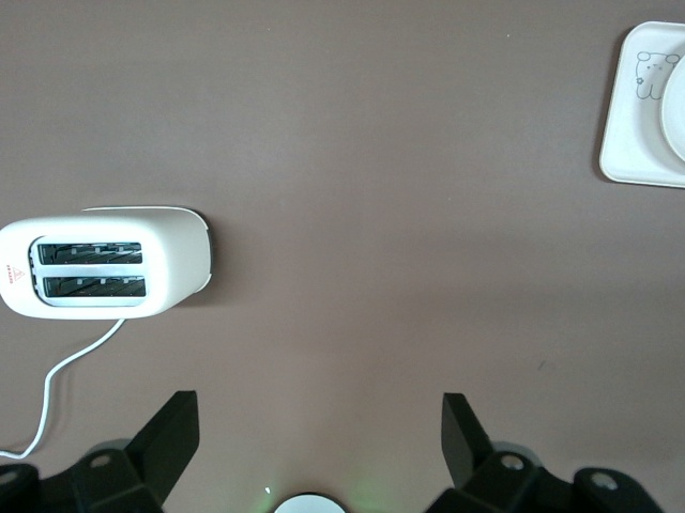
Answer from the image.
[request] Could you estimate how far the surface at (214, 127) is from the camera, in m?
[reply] 0.623
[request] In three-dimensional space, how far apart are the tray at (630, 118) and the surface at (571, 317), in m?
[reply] 0.314
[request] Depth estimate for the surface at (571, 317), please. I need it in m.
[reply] 0.668
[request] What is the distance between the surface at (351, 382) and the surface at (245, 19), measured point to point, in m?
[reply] 0.582
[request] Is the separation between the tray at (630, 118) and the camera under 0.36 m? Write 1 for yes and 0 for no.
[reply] 0
